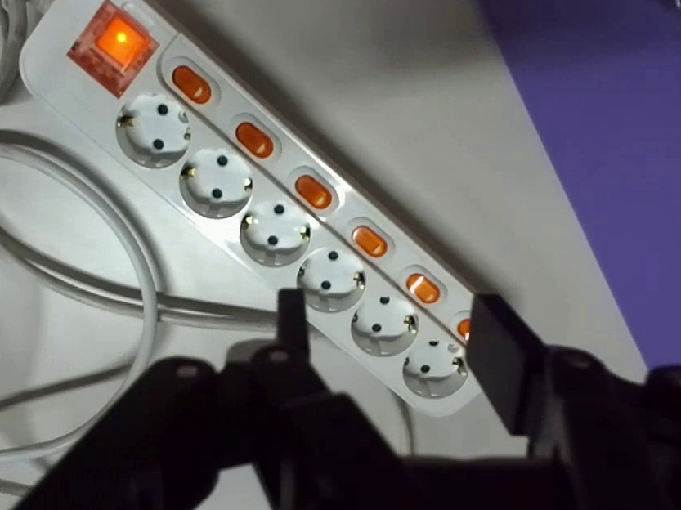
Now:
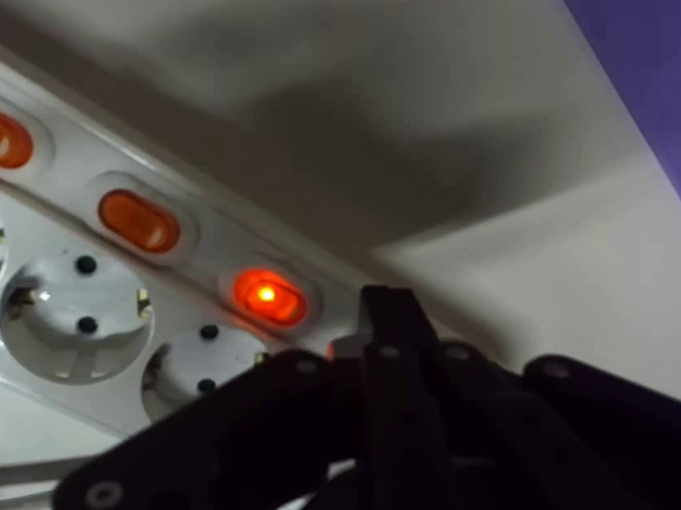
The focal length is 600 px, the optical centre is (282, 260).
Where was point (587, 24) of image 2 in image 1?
[543, 135]
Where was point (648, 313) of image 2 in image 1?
[560, 312]
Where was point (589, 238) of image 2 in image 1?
[528, 257]
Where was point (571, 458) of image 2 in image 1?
on the gripper
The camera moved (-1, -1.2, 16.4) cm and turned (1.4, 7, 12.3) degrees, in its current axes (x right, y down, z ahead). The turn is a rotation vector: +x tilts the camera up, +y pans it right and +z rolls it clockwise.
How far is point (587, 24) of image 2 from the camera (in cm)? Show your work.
Same point in image 1: (543, 135)
Lens distortion: small
Without the rotation = (543, 135) rotated by (-1.4, -7, -12.3) degrees = (430, 112)
Disparity in x = 430 − 587 = -157 px
Pixels from centre = 430 − 282 = 148 px
Depth = (focal length × move right − pixels from centre × move ahead) / disparity = (600 × (-1) − 148 × 16.4) / (-157) = (-600 − 2427.2) / (-157) = -3027.2 / (-157) = 19.3 cm
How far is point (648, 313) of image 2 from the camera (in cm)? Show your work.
Same point in image 1: (560, 312)
Lens distortion: small
Without the rotation = (560, 312) rotated by (-1.4, -7, -12.3) degrees = (482, 274)
Disparity in x = 482 − 648 = -166 px
Pixels from centre = 482 − 282 = 200 px
Depth = (focal length × move right − pixels from centre × move ahead) / disparity = (600 × (-1) − 200 × 16.4) / (-166) = (-600 − 3280) / (-166) = -3880 / (-166) = 23.4 cm
